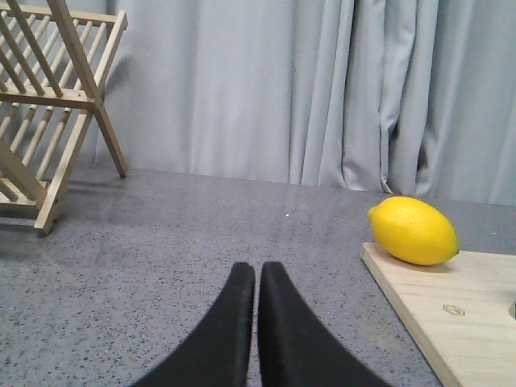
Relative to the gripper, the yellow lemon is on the right.
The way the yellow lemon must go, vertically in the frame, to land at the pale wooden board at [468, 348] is down.
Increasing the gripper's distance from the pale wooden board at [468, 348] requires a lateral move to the left.
